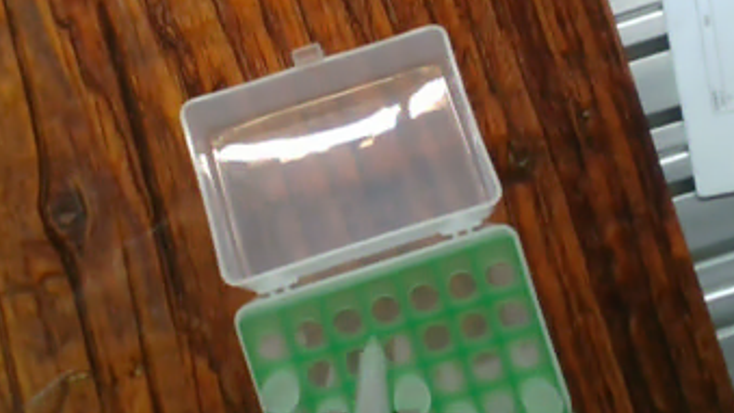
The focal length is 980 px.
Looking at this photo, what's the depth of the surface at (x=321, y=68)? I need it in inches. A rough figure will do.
17 inches
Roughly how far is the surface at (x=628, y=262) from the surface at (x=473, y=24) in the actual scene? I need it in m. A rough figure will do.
0.16 meters
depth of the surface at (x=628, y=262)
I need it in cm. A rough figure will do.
54 centimeters
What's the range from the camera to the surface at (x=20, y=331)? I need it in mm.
538 millimeters
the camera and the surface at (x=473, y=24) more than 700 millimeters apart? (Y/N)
N
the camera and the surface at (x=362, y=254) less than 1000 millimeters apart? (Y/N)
Y
